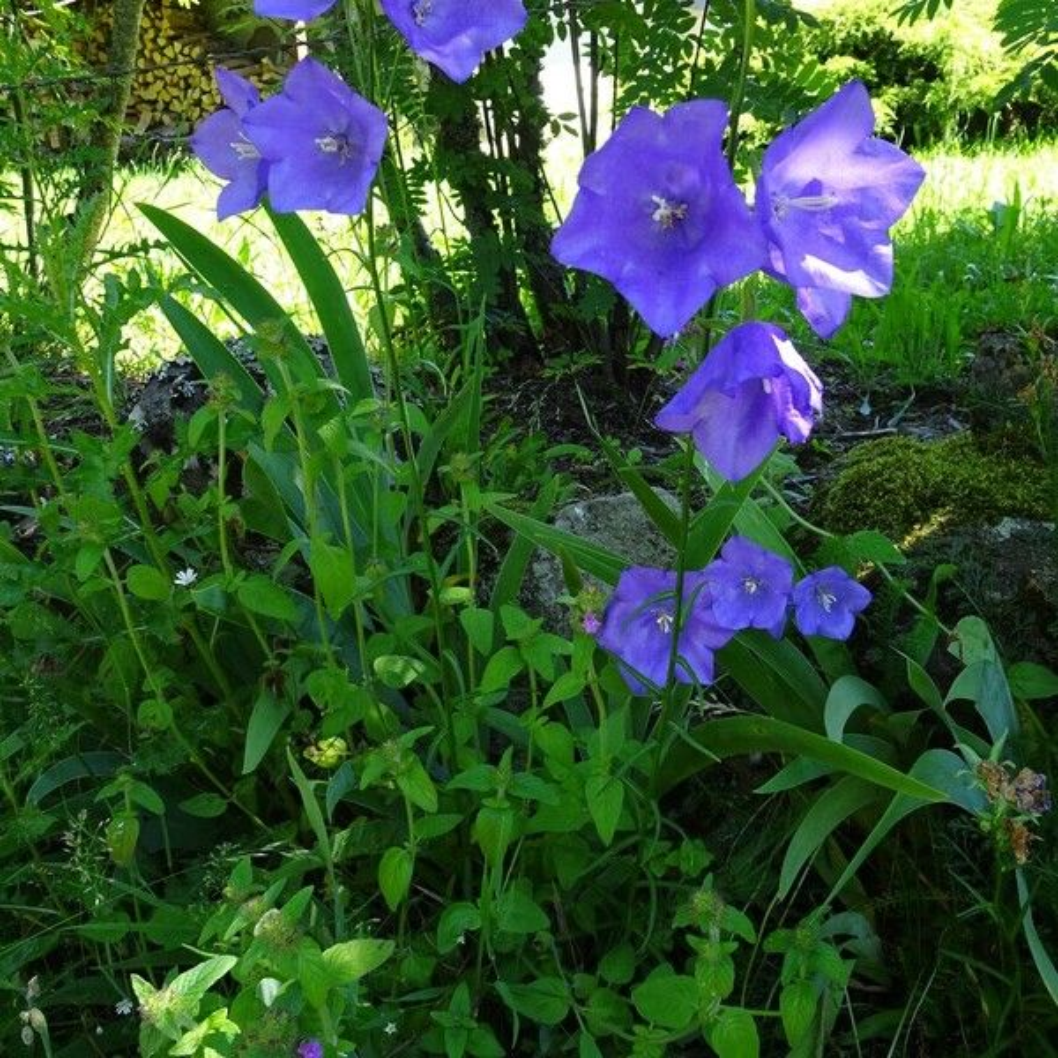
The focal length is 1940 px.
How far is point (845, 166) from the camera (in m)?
0.423
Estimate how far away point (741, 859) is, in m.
0.544
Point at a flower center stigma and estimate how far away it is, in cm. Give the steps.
Pixel: (801, 203)
Edges: (773, 205), (836, 200)
Apparent size = √((836 - 773)² + (205 - 200)²) = 63 px
Actual size ≈ 1.4 cm
Distance = focal length × actual size / apparent size = 1940 × 1.4 / 63 = 43.1 cm
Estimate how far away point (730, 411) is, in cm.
43.2
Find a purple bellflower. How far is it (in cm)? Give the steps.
Pixel: (834, 207)
Edges: (824, 337), (845, 85)
Apparent size = √((845 - 824)² + (337 - 85)²) = 253 px
Actual size ≈ 5.5 cm
Distance = focal length × actual size / apparent size = 1940 × 5.5 / 253 = 42.2 cm
